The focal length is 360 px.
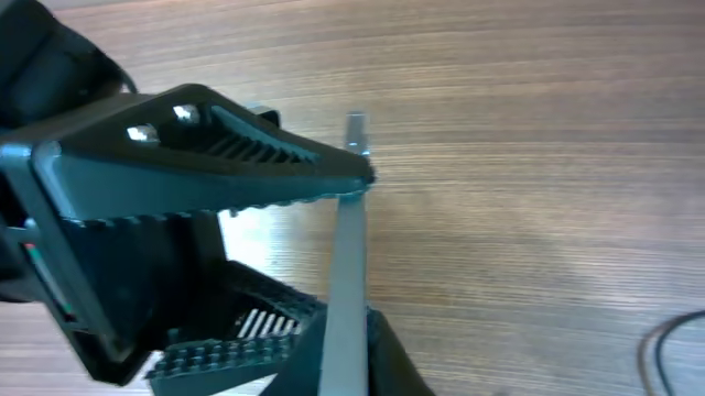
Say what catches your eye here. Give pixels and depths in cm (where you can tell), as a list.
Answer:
- phone (350, 242): 9.5 cm
- thin black cable (660, 345)

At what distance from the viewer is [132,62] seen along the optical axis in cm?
47.3

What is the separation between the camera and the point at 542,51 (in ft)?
1.227

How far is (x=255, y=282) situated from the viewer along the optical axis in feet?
0.563

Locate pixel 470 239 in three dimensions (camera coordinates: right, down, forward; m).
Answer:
(0.114, 0.039, 0.333)

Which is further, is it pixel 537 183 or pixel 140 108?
pixel 537 183

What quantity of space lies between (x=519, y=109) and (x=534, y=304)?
19.0cm

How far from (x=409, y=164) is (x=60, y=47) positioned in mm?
282

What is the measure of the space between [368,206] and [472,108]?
5.84 inches

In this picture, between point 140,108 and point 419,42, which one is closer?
point 140,108

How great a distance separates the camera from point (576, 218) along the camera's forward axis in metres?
0.322

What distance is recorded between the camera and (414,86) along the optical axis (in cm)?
38.8

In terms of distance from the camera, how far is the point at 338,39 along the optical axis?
0.424 meters

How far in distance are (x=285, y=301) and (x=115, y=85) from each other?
151 mm

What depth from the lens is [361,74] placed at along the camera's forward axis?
1.327 feet

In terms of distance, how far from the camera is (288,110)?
0.408 m

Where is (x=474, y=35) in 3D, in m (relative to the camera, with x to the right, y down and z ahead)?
(0.139, -0.179, 0.393)

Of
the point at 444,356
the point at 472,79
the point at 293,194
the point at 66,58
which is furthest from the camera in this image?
the point at 472,79
